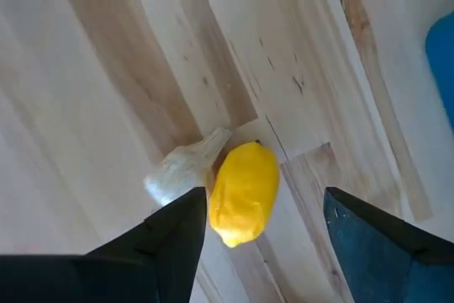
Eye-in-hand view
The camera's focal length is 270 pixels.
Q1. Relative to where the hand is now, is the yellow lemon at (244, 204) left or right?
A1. Left

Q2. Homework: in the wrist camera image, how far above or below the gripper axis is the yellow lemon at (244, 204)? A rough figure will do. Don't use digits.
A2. Thirty-two millimetres down

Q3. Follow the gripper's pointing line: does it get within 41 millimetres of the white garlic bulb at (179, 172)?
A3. Nope

